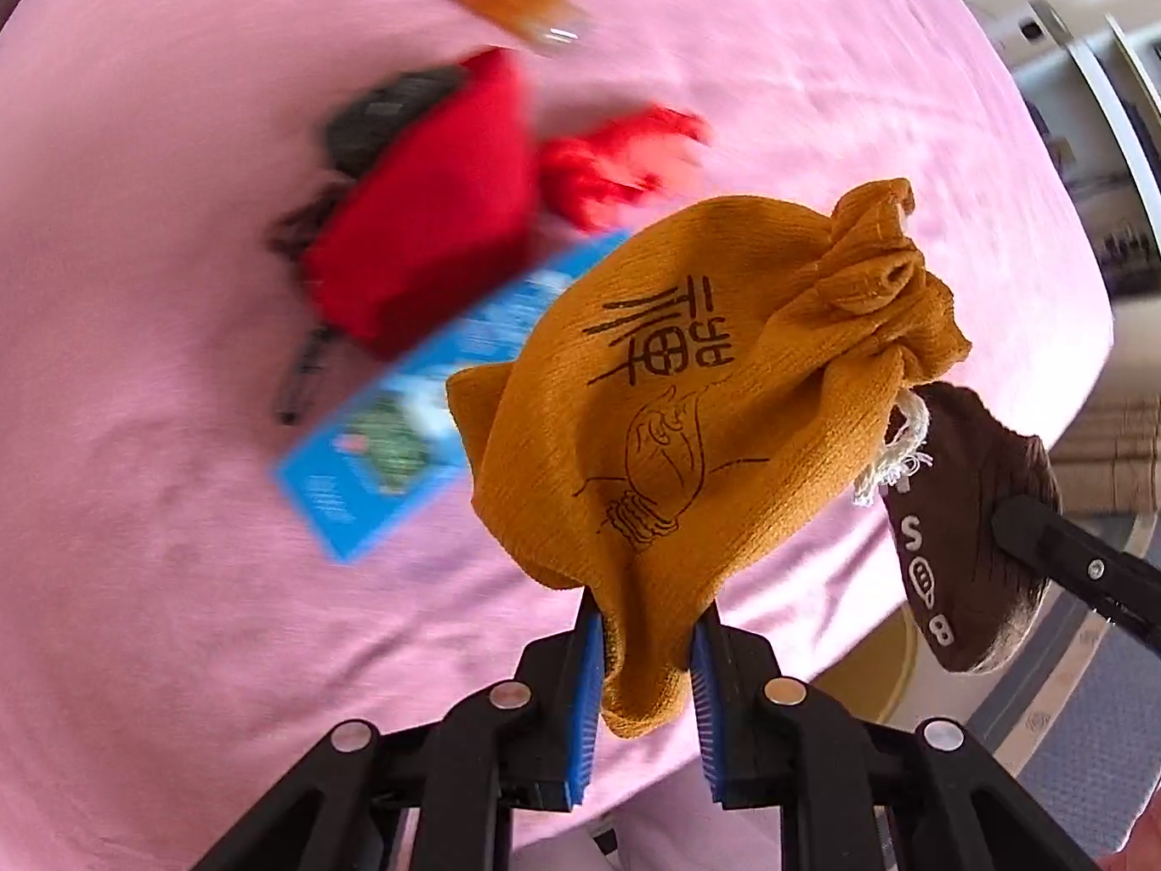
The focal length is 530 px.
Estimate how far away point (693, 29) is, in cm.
26.3
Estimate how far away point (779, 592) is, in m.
0.272
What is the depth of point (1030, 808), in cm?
4.3
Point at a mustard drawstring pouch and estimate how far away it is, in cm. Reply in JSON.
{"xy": [711, 417], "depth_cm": 10.1}
